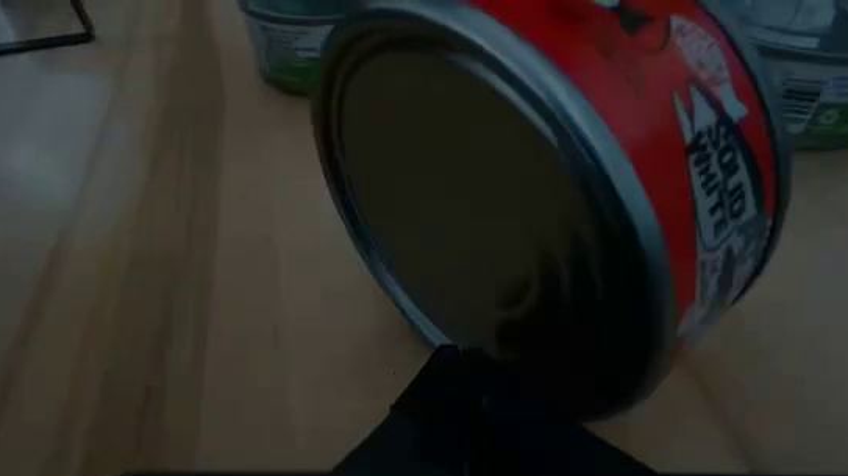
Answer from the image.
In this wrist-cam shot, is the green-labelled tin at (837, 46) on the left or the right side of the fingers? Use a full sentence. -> The side of the gripper that the green-labelled tin at (837, 46) is on is the right.
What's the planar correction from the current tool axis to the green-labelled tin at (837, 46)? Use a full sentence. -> The sideways and vertical offset from the gripper's axis to the green-labelled tin at (837, 46) is 12.0 centimeters right and 7.2 centimeters up.
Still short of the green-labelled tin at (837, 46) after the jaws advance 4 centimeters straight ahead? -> Yes
